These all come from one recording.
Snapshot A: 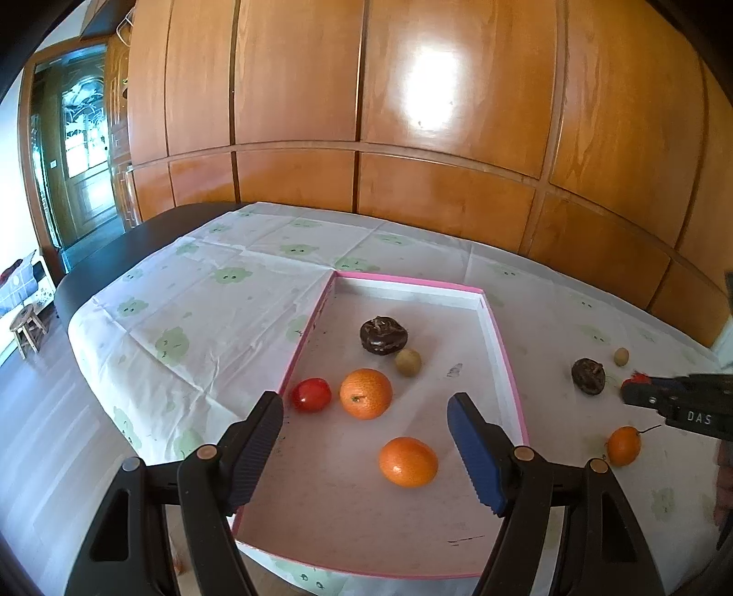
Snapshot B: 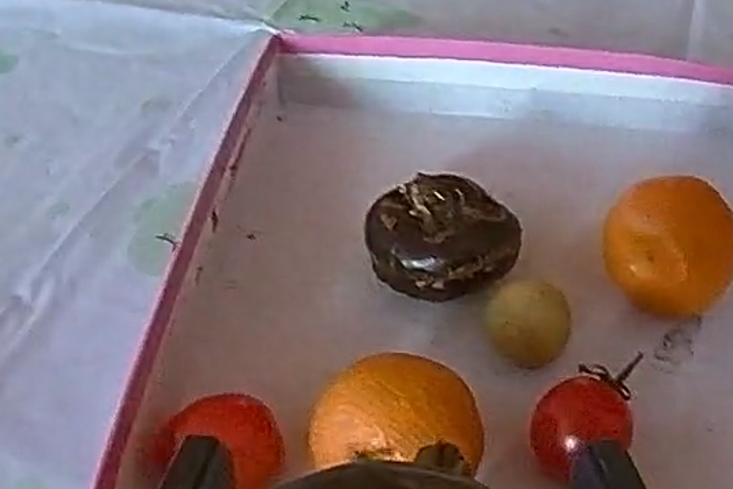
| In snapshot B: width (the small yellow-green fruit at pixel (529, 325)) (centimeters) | 2.4 |
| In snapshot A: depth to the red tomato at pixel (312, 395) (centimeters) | 20.8 |
